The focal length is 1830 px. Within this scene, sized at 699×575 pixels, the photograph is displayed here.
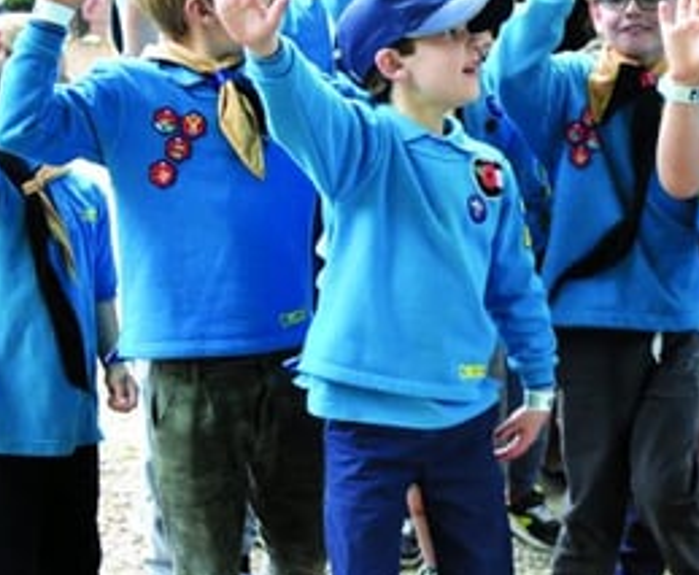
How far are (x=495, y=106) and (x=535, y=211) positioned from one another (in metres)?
0.25

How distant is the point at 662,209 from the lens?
3.58m

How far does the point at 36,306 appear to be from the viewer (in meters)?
3.51

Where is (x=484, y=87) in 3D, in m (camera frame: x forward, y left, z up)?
(3.63, -0.27, 0.40)

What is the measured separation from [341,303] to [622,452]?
2.62 feet

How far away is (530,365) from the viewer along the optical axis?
328 centimetres

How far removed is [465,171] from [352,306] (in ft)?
1.03

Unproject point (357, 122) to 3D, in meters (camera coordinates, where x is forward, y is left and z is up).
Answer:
(3.03, -0.01, 0.27)

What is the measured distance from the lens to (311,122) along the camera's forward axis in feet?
9.61

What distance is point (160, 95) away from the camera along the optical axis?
326cm

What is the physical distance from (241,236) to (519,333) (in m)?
0.53

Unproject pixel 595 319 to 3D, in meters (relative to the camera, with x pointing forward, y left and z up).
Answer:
(3.57, -0.48, -0.06)

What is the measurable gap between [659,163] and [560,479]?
2013 millimetres

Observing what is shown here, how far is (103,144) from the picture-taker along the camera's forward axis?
324 centimetres

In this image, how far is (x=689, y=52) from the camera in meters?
3.00

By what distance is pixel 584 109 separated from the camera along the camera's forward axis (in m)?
3.63

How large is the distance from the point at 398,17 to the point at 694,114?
535mm

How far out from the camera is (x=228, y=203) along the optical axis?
10.8ft
